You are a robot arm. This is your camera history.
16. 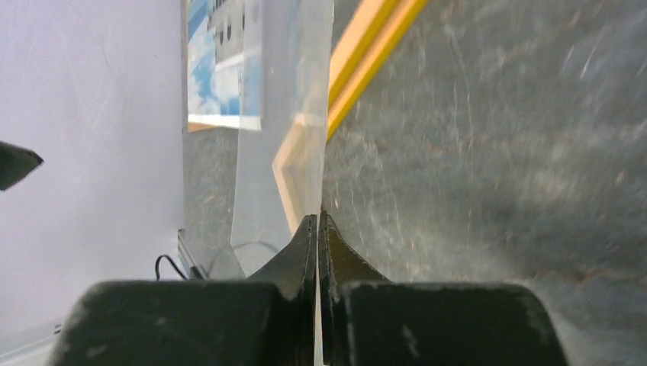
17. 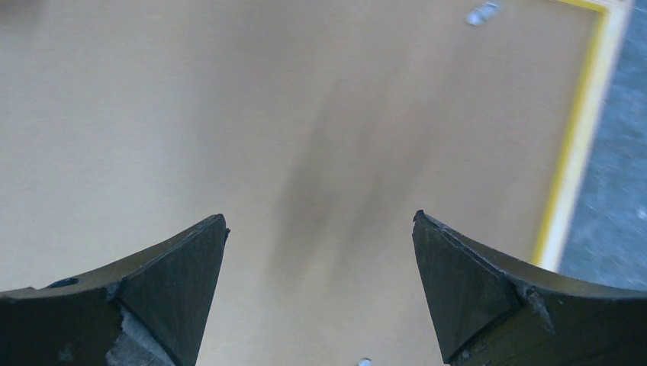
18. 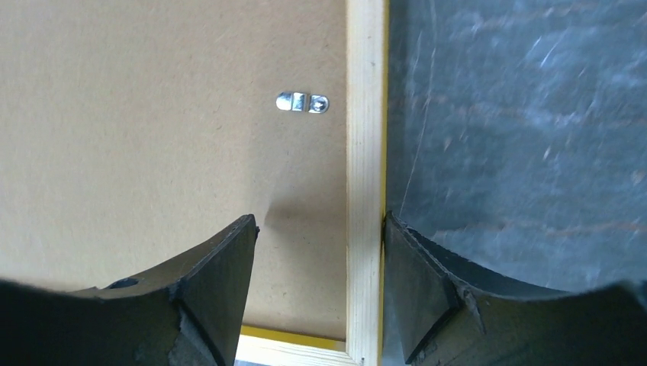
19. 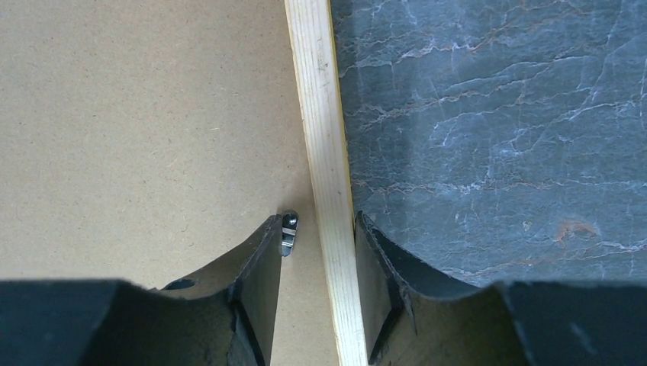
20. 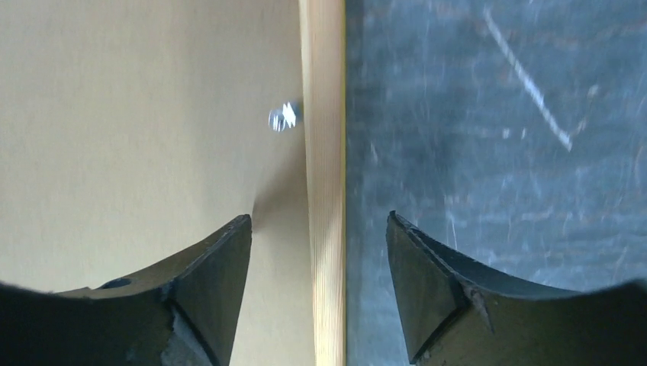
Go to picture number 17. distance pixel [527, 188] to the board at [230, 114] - 8.9 in
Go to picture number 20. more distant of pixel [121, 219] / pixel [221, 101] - pixel [121, 219]
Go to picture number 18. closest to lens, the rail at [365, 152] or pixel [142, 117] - the rail at [365, 152]
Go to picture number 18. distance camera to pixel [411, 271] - 4.0 in
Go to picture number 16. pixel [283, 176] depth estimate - 10.4 in
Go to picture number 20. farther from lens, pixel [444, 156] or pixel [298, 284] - pixel [298, 284]
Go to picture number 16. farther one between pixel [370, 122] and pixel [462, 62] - pixel [370, 122]
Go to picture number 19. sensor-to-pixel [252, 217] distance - 6.0 in
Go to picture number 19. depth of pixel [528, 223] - 6.1 in
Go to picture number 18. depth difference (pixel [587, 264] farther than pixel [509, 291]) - 2.9 in
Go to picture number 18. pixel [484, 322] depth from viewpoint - 2.2 in
